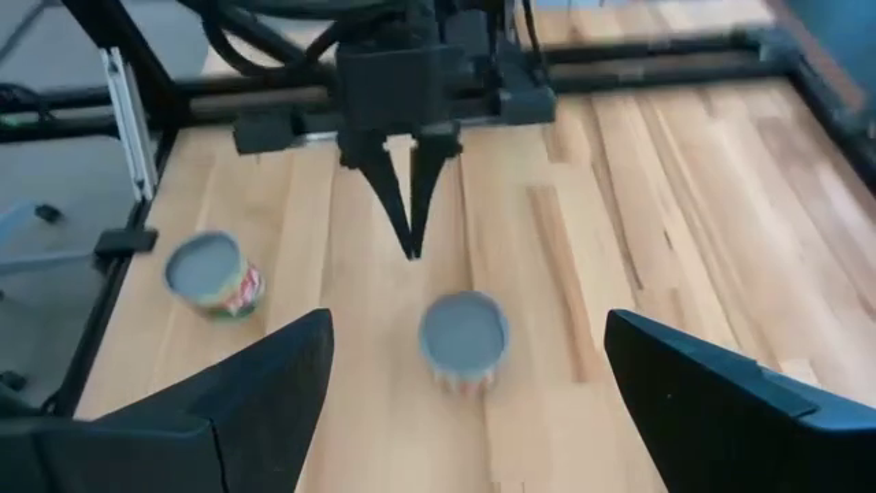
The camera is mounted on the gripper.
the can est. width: 64 millimetres.
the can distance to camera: 323 millimetres.
